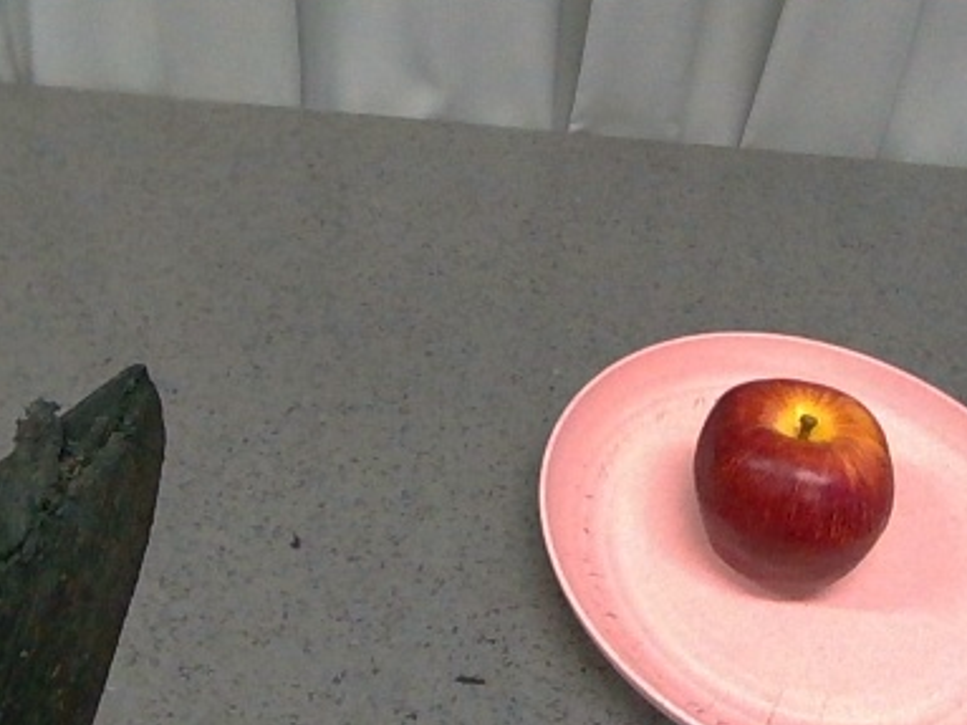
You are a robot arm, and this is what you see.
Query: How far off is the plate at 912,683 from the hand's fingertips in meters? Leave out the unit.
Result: 0.355
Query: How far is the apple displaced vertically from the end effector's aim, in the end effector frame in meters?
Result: 0.203 down
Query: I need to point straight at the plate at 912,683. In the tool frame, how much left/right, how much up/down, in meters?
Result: 0.154 right and 0.275 down
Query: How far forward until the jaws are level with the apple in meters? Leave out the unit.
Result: 0.207
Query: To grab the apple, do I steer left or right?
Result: right
